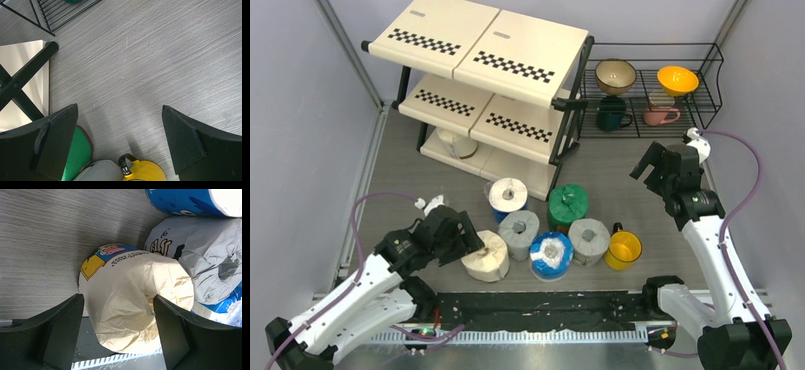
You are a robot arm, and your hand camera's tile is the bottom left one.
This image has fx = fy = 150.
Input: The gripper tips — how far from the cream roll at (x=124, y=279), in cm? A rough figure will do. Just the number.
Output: 3
